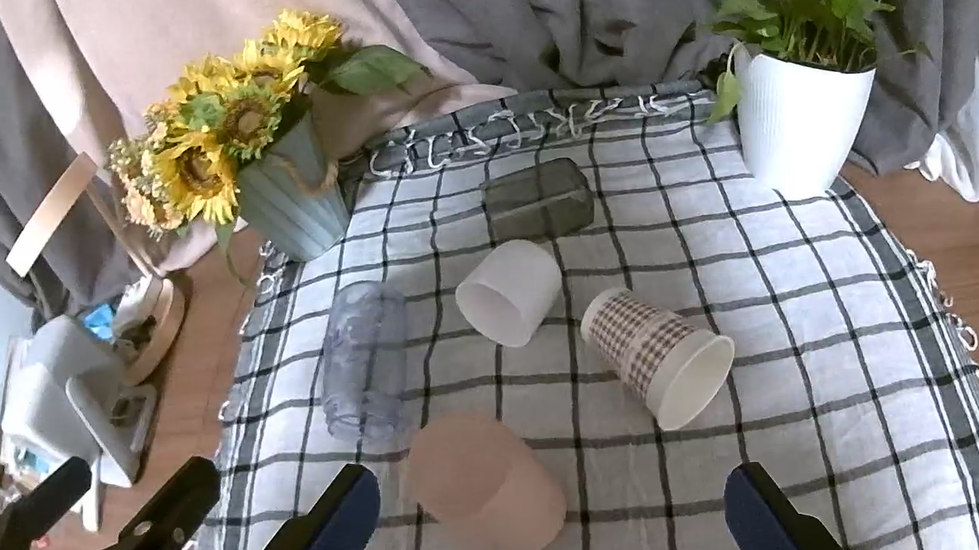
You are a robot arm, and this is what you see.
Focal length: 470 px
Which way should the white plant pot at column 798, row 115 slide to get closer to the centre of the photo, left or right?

left

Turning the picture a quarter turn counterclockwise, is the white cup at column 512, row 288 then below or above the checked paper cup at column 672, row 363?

below

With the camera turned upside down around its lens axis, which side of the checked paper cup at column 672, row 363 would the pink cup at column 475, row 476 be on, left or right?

right

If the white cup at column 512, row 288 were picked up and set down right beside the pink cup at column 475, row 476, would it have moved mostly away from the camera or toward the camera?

toward the camera

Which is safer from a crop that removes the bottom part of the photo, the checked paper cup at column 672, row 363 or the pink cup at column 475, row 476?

the checked paper cup

